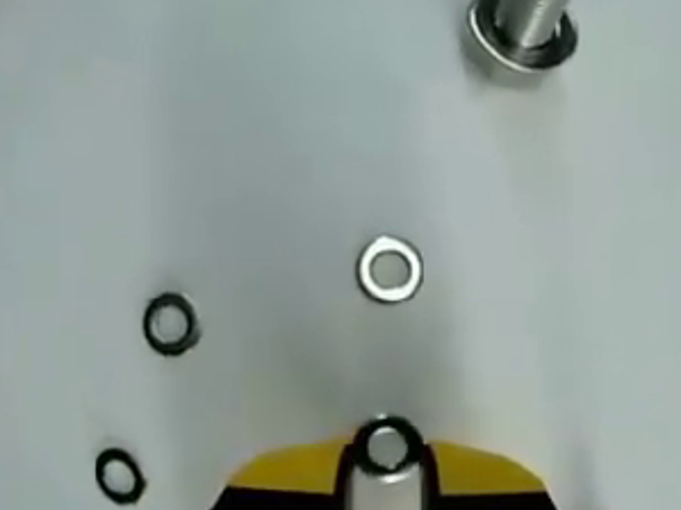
Set the gripper width for the small washer near (x=388, y=247): how wide is it? Roughly is fine. 2 centimetres wide.
